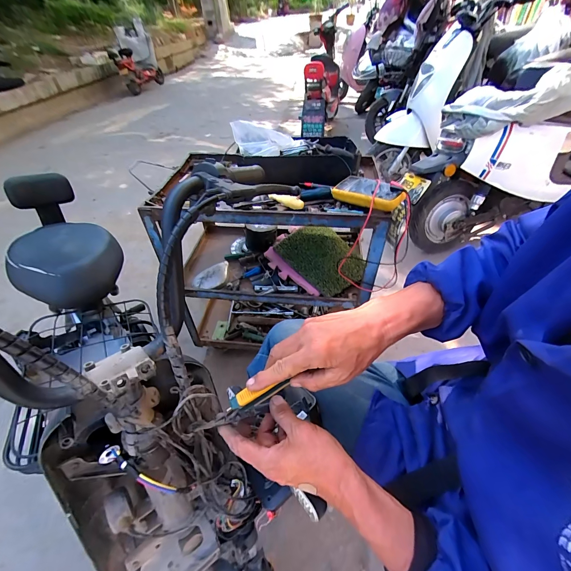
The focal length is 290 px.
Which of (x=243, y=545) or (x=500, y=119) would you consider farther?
(x=500, y=119)

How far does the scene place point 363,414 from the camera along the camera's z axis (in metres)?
0.44

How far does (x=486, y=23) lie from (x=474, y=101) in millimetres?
624

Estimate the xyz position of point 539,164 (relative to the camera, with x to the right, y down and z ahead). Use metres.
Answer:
(1.099, -0.524, 1.268)

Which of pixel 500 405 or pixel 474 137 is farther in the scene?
pixel 474 137

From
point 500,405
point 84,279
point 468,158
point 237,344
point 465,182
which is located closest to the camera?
point 500,405

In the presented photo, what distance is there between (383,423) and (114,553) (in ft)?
1.35

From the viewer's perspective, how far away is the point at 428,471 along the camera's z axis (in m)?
0.36

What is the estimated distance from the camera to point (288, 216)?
705 millimetres

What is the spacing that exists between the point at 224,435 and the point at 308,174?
657 mm

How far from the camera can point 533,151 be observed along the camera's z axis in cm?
123.9

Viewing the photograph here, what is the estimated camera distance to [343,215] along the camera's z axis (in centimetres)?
69.4

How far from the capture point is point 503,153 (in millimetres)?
1233

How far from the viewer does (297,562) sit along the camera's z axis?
30.03 inches

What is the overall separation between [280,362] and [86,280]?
521 millimetres

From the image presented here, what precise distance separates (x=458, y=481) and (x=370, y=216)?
1.700ft

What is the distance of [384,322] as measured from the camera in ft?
1.11

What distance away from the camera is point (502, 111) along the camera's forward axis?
115.1 centimetres

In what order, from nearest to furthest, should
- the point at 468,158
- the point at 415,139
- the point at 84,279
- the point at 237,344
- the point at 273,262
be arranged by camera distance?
the point at 84,279
the point at 273,262
the point at 237,344
the point at 468,158
the point at 415,139

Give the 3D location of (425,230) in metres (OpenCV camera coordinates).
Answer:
(0.734, -0.288, 1.523)

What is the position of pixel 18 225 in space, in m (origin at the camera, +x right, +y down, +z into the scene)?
(-1.506, -0.339, 1.577)

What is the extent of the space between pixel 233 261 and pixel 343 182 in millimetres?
479

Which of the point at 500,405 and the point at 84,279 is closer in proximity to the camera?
the point at 500,405
